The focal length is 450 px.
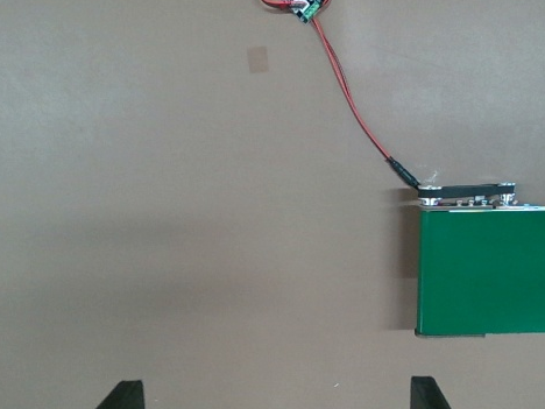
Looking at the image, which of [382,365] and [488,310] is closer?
[488,310]

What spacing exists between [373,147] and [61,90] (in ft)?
1.278

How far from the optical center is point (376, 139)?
1.826 ft

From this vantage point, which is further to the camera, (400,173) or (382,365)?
(382,365)

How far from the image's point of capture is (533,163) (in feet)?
1.790

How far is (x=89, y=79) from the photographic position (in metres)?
0.571

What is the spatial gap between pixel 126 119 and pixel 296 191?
22.8cm

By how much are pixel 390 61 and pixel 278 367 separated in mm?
423

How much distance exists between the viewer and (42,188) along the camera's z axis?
1.950ft

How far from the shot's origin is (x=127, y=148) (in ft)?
1.903

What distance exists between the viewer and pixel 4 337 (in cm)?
62.7

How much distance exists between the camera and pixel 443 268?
1.660 ft

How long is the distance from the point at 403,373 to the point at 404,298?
10.7cm

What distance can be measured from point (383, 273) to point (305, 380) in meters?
0.183

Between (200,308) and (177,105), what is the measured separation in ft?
0.859

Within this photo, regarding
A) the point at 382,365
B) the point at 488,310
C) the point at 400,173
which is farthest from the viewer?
the point at 382,365

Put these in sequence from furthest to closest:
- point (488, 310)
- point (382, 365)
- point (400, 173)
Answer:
point (382, 365)
point (400, 173)
point (488, 310)

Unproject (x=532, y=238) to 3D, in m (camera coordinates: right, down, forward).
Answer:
(0.298, 0.038, 0.491)

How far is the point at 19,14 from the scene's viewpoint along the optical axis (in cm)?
56.5

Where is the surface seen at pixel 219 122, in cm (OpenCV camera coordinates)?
(-6.4, -10.0, 56.8)

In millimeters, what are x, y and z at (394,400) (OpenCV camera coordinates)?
(169, 271, 604)

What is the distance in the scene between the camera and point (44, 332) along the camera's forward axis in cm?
62.2
